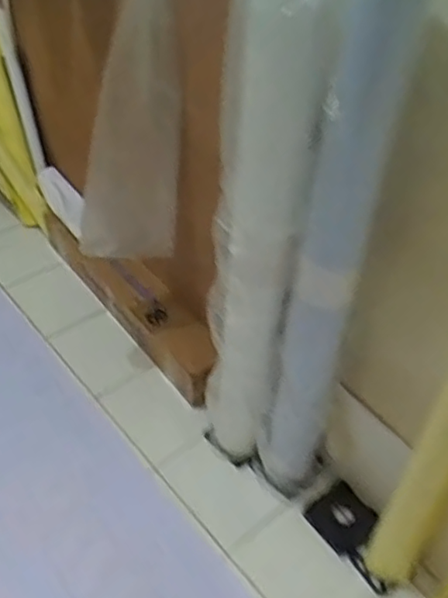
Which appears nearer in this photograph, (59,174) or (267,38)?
(267,38)

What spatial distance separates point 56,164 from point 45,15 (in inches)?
23.53

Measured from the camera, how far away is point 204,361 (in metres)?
1.698

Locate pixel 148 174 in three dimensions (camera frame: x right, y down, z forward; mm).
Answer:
(-197, -324, 1594)

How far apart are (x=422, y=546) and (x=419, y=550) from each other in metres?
0.015

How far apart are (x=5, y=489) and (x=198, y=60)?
4.043ft

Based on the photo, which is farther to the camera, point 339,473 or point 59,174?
point 59,174

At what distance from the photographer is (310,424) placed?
151.0cm

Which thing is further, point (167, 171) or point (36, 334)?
point (36, 334)

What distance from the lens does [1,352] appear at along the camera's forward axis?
6.589 feet

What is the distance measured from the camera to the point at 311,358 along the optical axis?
4.613 feet

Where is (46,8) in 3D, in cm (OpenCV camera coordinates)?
(-55.2, -90.3, 187.4)

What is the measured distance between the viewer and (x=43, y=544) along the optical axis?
1570 mm

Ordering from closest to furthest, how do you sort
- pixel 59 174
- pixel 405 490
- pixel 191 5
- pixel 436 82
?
pixel 436 82, pixel 191 5, pixel 405 490, pixel 59 174

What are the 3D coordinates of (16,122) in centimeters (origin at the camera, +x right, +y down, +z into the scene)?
(-79.1, -67.2, 232.5)

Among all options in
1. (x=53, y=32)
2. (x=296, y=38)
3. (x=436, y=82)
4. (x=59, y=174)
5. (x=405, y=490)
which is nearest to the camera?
(x=296, y=38)

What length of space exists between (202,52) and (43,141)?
127.3cm

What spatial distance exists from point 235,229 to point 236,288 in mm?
156

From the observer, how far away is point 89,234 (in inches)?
70.06

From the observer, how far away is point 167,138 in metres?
1.486

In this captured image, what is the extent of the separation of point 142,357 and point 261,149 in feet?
3.524

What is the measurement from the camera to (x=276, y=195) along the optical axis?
114.2cm

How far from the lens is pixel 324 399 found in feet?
4.878
